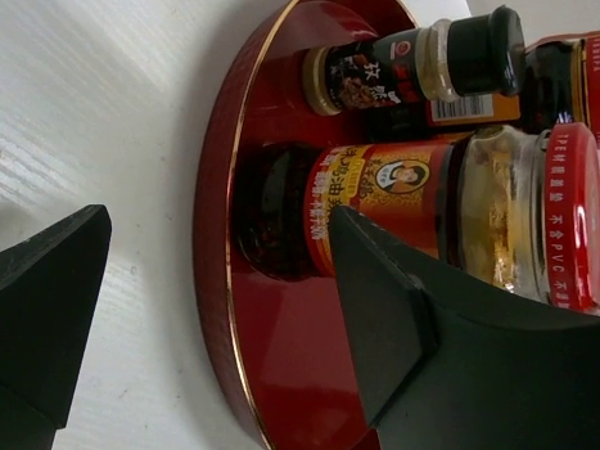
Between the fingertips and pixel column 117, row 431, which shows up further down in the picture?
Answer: pixel column 117, row 431
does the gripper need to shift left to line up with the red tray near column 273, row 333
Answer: no
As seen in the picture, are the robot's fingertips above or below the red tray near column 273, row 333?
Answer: above
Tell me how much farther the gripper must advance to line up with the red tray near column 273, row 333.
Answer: 0.011m
